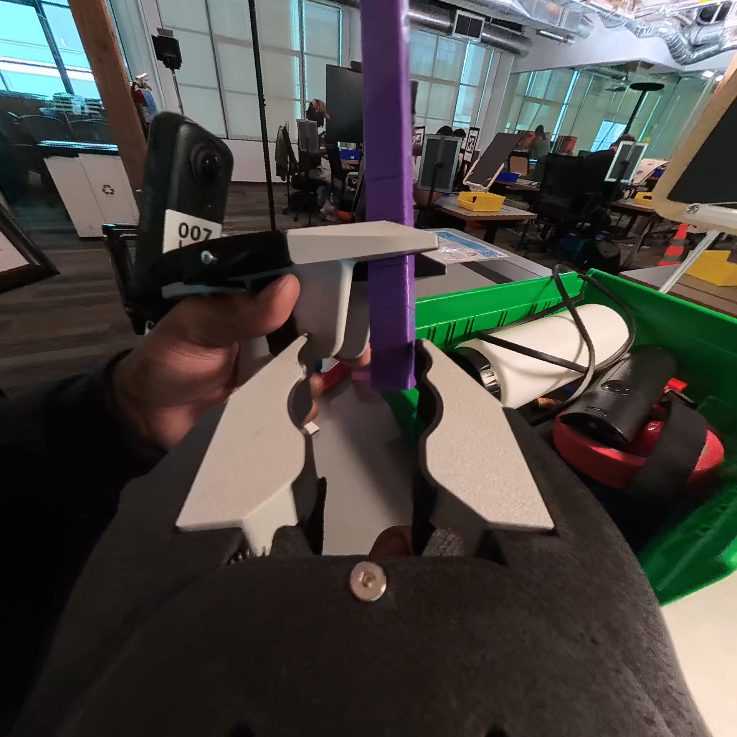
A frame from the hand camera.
[INFO] the surface at (x=358, y=154) z-depth: 3944 mm
[INFO] d(the bar near (x=389, y=199), the surface at (x=381, y=290)): 40 mm
[INFO] point-to-point distance the green bin near (x=498, y=303)–the surface at (x=497, y=510): 274 mm
